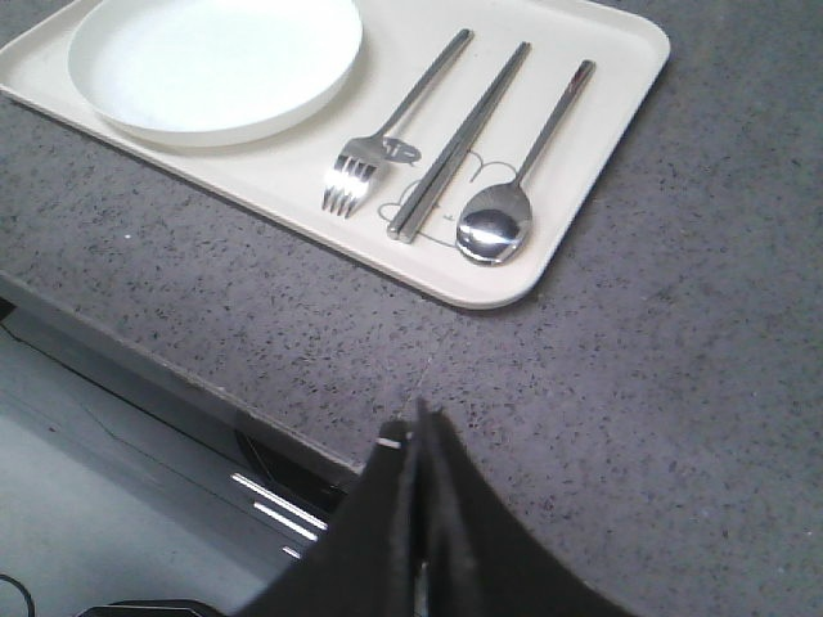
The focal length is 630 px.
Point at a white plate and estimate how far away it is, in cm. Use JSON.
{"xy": [184, 71], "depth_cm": 41.1}
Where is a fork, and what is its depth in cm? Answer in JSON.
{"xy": [364, 154], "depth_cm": 35.2}
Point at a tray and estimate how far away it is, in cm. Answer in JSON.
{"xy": [273, 176], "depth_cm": 36.1}
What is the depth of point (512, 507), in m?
0.258
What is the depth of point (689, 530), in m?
0.252
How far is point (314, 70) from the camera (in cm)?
40.8
